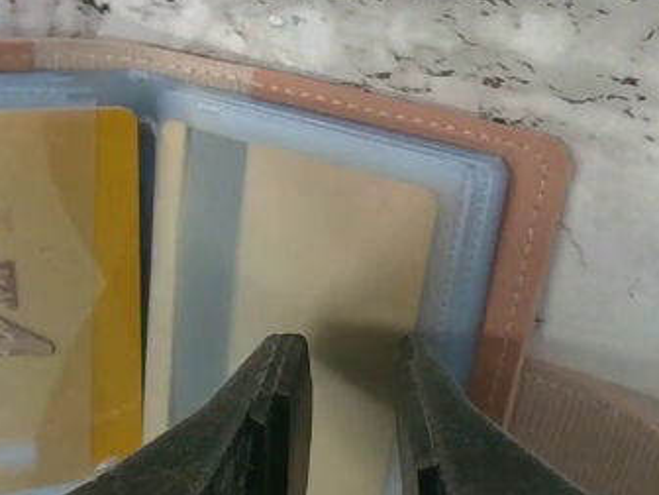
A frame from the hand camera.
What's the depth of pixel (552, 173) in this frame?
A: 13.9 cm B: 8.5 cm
A

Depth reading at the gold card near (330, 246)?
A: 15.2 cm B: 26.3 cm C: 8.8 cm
A

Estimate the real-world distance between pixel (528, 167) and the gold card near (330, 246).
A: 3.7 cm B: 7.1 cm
A

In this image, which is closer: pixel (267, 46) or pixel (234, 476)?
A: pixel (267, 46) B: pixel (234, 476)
B

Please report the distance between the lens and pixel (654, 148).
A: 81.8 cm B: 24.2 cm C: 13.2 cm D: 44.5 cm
C

